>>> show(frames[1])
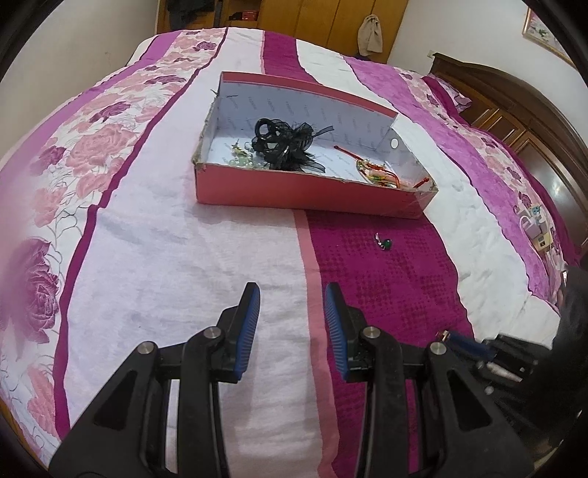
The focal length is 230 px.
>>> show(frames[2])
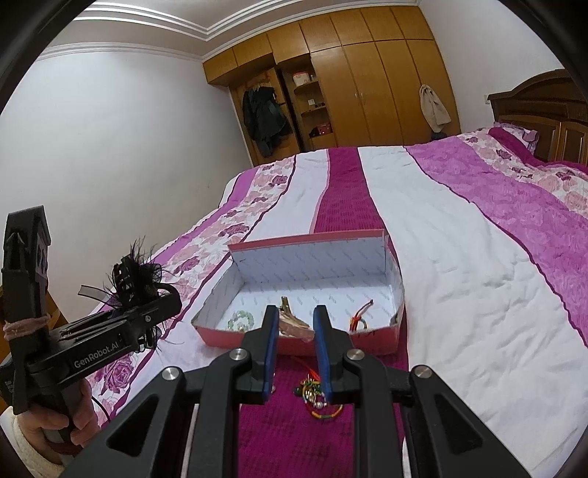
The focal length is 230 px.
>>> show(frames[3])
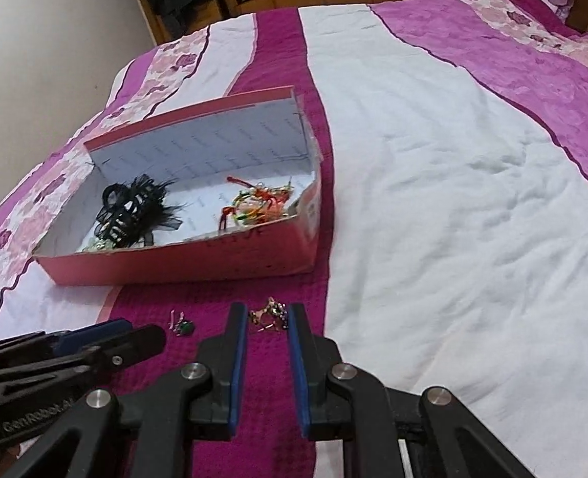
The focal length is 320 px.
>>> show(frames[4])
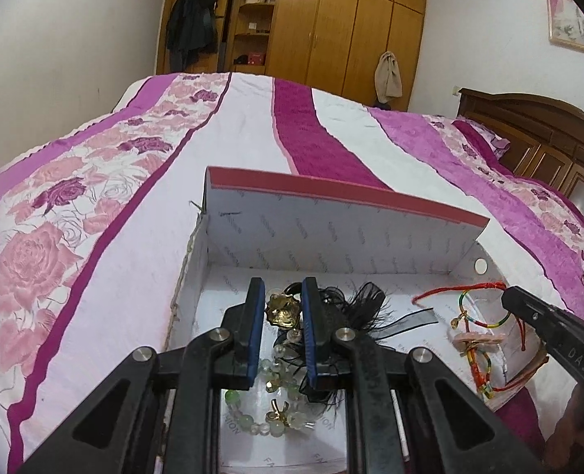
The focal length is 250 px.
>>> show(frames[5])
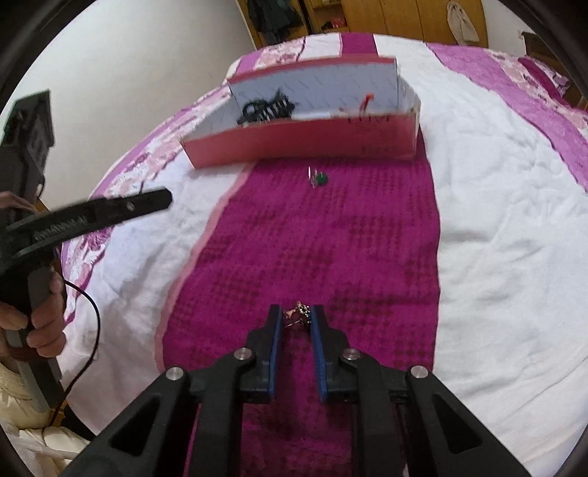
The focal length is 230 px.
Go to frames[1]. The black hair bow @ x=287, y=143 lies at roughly 9 inches from the camera.
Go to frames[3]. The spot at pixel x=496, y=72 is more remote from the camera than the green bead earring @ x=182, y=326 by 9 inches.
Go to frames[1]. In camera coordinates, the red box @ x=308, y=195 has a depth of 8 inches.
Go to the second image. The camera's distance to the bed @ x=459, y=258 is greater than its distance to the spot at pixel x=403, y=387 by 10 inches.
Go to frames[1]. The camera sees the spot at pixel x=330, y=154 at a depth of 12 inches.
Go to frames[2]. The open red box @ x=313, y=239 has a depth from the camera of 14 inches.
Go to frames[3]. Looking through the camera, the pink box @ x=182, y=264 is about 8 inches away.
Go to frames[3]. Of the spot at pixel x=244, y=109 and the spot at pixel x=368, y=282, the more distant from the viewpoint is the spot at pixel x=244, y=109.
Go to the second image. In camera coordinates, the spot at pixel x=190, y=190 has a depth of 82 inches.
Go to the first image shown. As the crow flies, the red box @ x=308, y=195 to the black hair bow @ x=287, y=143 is 3 inches.
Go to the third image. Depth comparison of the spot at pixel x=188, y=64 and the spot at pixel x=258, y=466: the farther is the spot at pixel x=188, y=64.
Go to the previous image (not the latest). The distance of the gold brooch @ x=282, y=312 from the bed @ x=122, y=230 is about 7 inches.
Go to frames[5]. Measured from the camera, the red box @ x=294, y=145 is 8 inches away.
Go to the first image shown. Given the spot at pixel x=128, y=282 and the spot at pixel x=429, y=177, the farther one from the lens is the spot at pixel x=429, y=177.
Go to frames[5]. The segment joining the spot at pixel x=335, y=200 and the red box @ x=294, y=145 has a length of 3 inches.
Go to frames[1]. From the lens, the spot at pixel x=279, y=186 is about 8 inches away.
